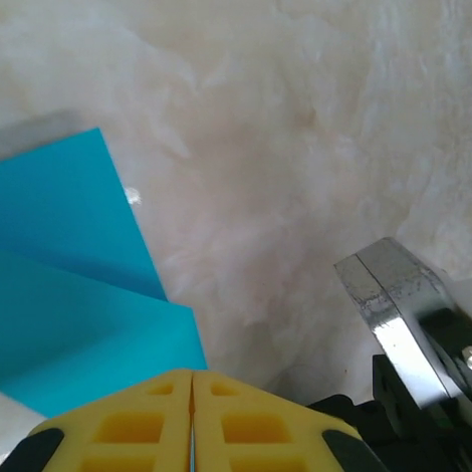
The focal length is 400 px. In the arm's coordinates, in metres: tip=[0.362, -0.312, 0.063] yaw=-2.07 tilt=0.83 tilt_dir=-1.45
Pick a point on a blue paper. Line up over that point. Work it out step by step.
Blue paper: at (28, 343)
Spot straight below the gripper: (112, 353)
Gap right in the image ≈ -0.025 m
Gap up in the image ≈ 0.007 m
Image right, in the arm's axes = (cos(yaw), sin(yaw)) = (cos(-2.07), sin(-2.07)) = (-0.479, -0.878)
Image up, in the arm's axes = (-sin(yaw), cos(yaw)) = (0.878, -0.479)
Move = gap right × image right + gap up × image up = -0.025 × (-0.479, -0.878) + 0.007 × (0.878, -0.479) = (0.018, 0.019) m
Target = tip + move = (0.362, -0.312) + (0.018, 0.019) = (0.380, -0.293) m
Length of the move = √(0.018² + 0.019²) = 0.026 m
Lined up already (within 0.02 m)? 0.026 ≥ 0.02, so no
